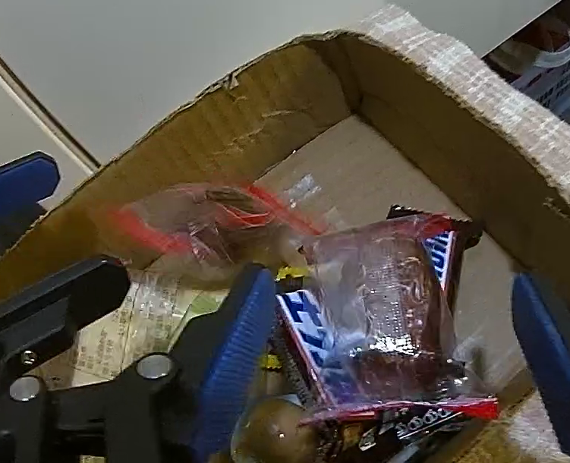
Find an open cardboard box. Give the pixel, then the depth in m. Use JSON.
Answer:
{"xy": [266, 72], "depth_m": 0.210}

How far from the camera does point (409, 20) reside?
26.9 centimetres

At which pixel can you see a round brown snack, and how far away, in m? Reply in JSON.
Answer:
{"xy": [281, 436], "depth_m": 0.158}

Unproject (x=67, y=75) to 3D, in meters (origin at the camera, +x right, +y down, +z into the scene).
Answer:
(-0.121, -0.077, 0.224)

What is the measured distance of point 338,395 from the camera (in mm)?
147

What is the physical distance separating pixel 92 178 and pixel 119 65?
0.235 feet

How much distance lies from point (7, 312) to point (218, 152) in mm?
140

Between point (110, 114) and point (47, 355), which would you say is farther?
point (110, 114)

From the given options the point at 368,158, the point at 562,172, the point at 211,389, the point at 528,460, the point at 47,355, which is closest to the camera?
the point at 211,389

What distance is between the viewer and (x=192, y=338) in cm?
9.3

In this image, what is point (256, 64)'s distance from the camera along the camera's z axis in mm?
206

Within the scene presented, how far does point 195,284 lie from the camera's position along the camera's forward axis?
0.615 ft

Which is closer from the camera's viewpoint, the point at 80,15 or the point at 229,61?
the point at 80,15

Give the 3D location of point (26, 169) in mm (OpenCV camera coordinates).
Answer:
(-102, -19, 163)

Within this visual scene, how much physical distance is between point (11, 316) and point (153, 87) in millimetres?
183

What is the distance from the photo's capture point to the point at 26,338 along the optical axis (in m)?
0.107

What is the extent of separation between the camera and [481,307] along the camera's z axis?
7.14 inches

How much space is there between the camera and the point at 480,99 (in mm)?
225

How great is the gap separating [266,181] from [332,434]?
5.29 inches
